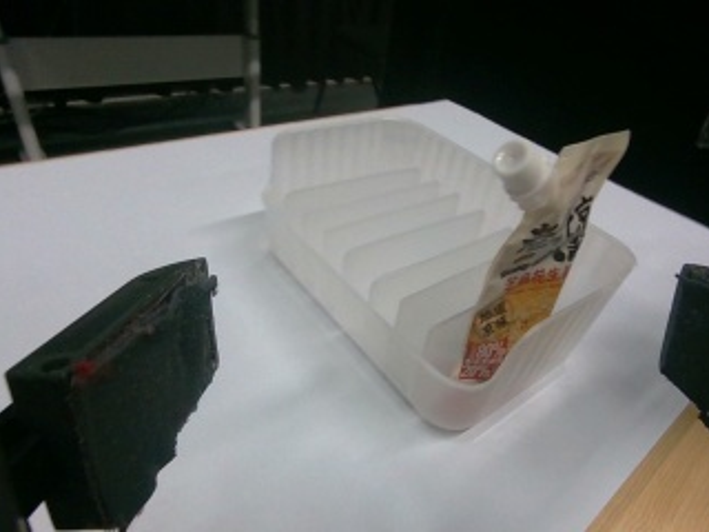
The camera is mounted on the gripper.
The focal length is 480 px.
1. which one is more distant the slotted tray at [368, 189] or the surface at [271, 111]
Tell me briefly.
Probably the surface at [271, 111].
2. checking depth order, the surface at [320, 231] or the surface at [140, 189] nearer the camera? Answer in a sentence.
It looks like the surface at [320, 231] is nearer.
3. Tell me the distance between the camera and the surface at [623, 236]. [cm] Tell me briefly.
Around 48.0 cm.
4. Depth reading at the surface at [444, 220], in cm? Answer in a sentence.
Its depth is about 33.9 cm.
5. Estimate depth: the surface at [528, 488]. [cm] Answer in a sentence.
It's roughly 25.1 cm from the lens.
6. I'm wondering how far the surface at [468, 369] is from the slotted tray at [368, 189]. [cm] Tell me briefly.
Just about 17.0 cm.
